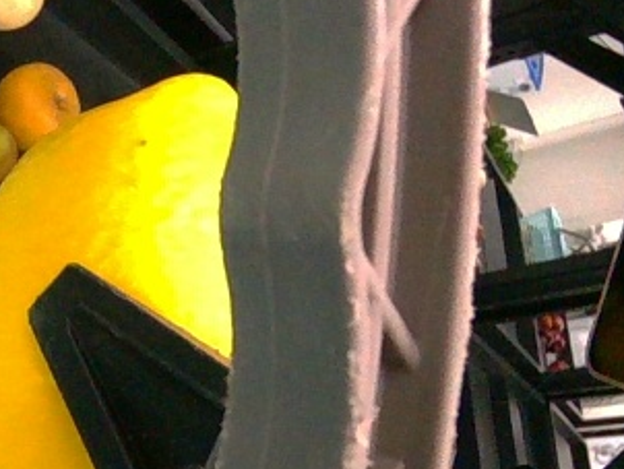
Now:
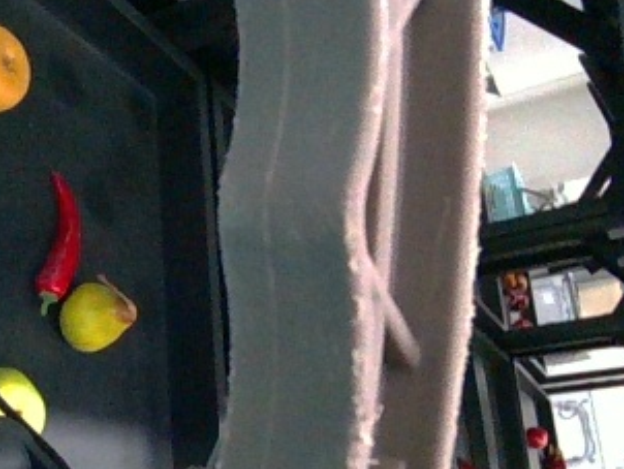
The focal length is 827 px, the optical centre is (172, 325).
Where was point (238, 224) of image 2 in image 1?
moved
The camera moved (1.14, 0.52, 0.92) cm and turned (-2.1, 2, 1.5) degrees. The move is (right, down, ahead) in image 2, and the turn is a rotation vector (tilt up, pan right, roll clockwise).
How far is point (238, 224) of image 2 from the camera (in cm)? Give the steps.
In image 1: it moved, so can't triangulate
Depth by eye ≈ 6.7 cm
